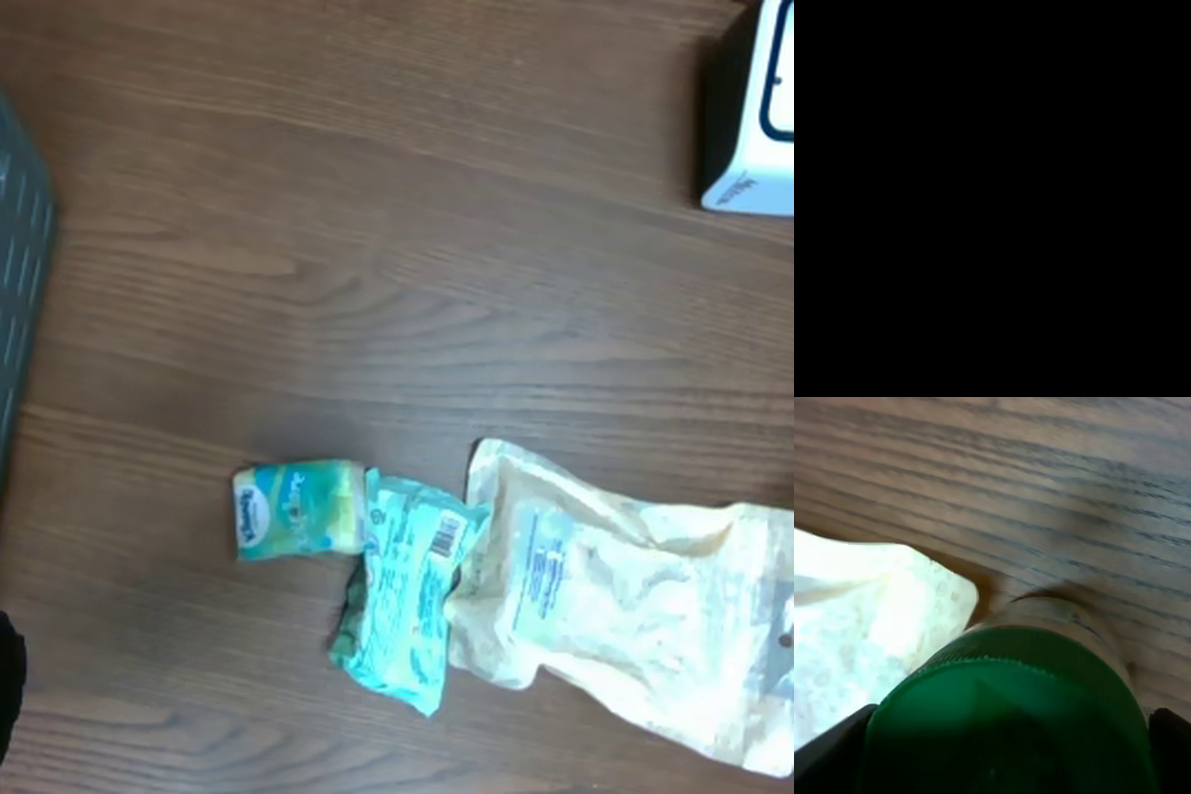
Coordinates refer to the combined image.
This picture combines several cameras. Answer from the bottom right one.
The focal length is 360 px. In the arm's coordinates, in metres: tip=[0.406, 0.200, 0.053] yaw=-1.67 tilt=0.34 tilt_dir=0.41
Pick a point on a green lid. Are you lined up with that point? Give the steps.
Green lid: at (1015, 721)
Going straight down, the gripper lands at: (1020, 725)
Error right in the picture ≈ 0.004 m
Error up in the picture ≈ 0.014 m
Picture right, in the arm's axes = (cos(yaw), sin(yaw)) = (cos(-1.67), sin(-1.67)) = (-0.099, -0.995)
Picture up, in the arm's axes = (-sin(yaw), cos(yaw)) = (0.995, -0.099)
Move = error right · picture right + error up · picture up = 0.004 · (-0.099, -0.995) + 0.014 · (0.995, -0.099) = (0.014, -0.005) m
Target = tip + move = (0.406, 0.200) + (0.014, -0.005) = (0.420, 0.195) m
Distance to move = √(0.014² + (-0.005)²) = 0.015 m
Lined up (within 0.02 m)? 0.015 < 0.02, so yes
